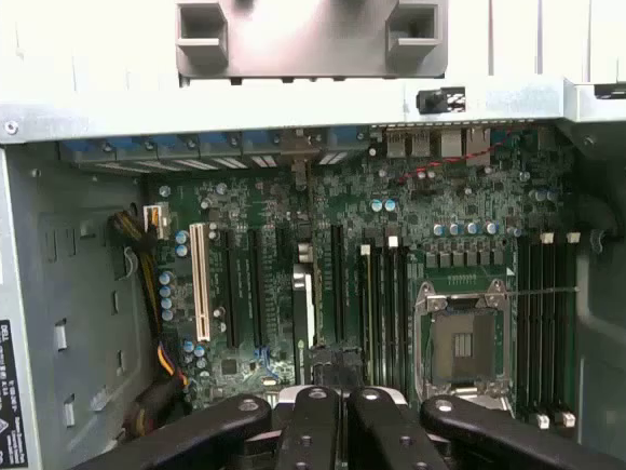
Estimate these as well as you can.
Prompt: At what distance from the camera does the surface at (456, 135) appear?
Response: Maybe 0.288 meters.

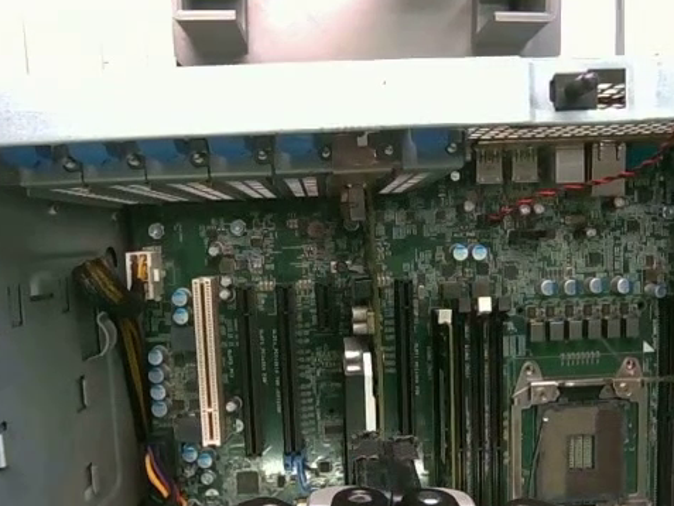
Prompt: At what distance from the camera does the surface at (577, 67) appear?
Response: Maybe 0.142 meters.

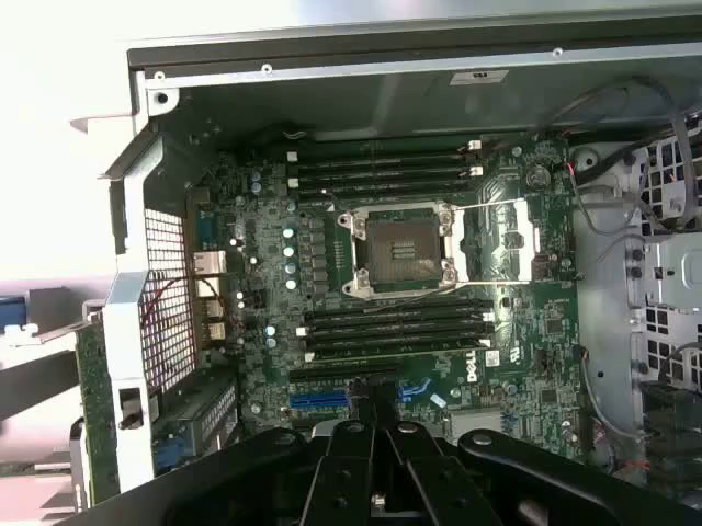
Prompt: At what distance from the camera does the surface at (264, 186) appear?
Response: Maybe 0.348 meters.

